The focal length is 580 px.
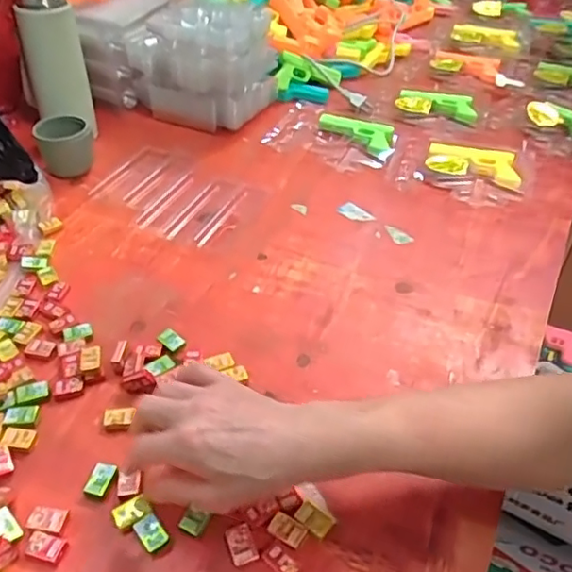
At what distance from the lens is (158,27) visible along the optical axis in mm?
750

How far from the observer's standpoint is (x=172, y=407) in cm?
39.4

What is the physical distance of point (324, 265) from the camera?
2.050ft

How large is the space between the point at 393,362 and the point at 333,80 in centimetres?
54.4

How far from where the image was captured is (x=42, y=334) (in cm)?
54.6

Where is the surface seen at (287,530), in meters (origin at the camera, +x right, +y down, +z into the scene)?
(0.001, 0.173, 0.409)

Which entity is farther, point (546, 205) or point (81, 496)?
point (546, 205)

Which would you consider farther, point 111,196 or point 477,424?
point 111,196

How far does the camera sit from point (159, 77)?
814 mm

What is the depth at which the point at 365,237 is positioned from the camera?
66.3cm

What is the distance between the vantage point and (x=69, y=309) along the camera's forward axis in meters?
0.572

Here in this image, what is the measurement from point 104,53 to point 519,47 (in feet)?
2.206

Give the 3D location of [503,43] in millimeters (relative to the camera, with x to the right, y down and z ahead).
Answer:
(368, -409, 979)

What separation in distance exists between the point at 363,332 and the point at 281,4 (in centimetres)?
63.7

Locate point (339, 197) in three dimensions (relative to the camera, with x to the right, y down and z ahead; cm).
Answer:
(6.6, -10.9, 71.2)

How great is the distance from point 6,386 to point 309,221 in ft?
1.194

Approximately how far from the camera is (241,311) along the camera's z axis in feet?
1.893

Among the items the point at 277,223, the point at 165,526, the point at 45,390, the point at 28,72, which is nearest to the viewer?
the point at 165,526

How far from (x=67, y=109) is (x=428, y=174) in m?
0.498

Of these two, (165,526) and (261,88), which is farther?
(261,88)

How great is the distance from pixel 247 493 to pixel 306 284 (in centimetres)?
28.0

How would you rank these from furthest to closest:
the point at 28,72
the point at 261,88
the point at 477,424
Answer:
the point at 261,88, the point at 28,72, the point at 477,424

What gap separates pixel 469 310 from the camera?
577 millimetres
